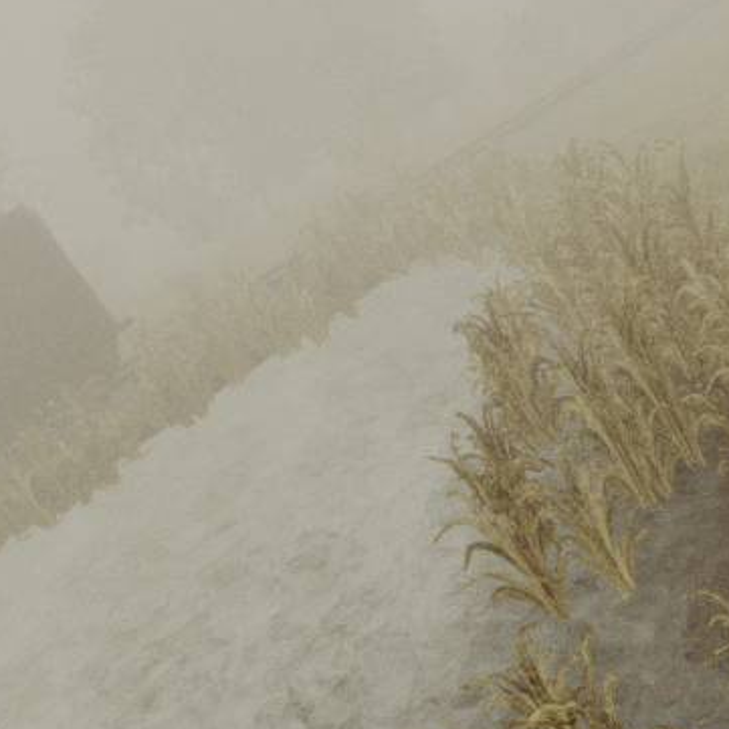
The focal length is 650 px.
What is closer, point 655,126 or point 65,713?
point 65,713

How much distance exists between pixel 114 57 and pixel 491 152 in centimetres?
1755

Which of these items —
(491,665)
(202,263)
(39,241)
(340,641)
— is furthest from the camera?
(202,263)

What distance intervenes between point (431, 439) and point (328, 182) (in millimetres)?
28389

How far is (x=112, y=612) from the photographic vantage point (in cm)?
978

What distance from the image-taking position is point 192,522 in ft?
35.4

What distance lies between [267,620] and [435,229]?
28.1 feet

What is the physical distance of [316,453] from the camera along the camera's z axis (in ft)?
34.2

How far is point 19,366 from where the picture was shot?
50.7ft

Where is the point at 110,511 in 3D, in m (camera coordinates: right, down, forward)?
(-4.84, 2.74, 13.00)

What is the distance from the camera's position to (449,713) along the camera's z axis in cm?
540

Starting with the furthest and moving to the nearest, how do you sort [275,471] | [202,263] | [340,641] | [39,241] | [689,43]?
[202,263]
[689,43]
[39,241]
[275,471]
[340,641]

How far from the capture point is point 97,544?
12066 millimetres

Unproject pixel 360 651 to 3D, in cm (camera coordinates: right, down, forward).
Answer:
(-2, 268, 648)

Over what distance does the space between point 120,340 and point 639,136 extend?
17494 mm

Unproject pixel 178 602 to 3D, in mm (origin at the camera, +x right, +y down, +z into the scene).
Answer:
(-2419, 3075, 9024)

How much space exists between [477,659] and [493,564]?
972 mm

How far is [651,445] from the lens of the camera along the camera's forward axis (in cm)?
564

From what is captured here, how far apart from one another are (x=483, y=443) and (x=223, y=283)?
17.8 metres

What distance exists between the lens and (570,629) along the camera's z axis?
5.36 m

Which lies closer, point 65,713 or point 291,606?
point 291,606

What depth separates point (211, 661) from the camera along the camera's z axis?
764 centimetres
